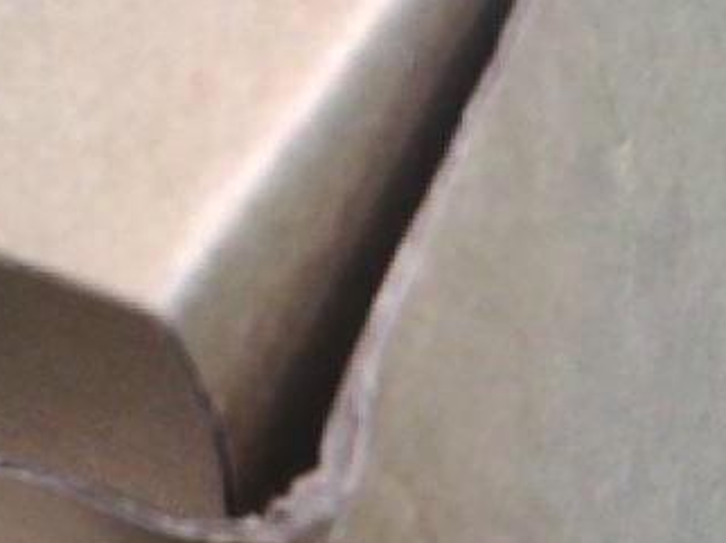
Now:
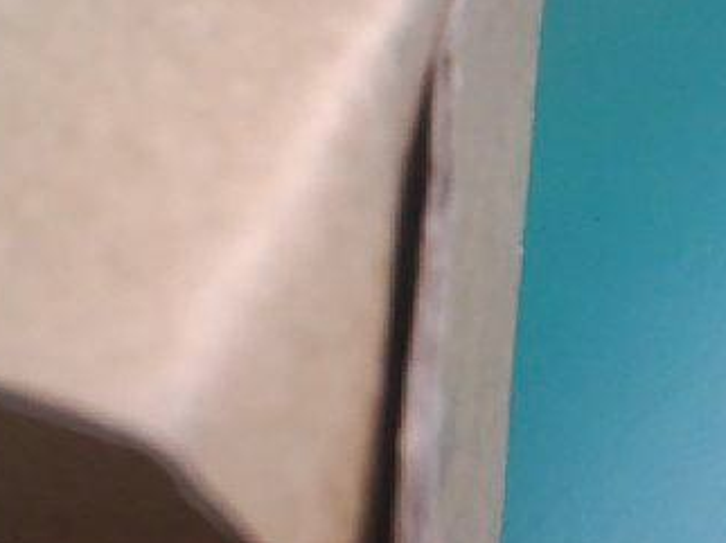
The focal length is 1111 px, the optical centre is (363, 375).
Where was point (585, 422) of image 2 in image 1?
out of view
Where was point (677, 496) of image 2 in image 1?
out of view
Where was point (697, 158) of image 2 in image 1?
out of view
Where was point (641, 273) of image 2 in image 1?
out of view
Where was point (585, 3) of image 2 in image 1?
out of view
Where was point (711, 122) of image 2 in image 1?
out of view
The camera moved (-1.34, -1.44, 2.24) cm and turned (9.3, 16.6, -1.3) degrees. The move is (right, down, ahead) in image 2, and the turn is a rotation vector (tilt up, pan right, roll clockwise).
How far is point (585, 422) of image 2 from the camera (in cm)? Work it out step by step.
Same point in image 1: out of view, so can't triangulate
Depth ≈ 26.9 cm
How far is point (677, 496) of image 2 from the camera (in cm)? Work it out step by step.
Same point in image 1: out of view, so can't triangulate
Depth ≈ 25.8 cm
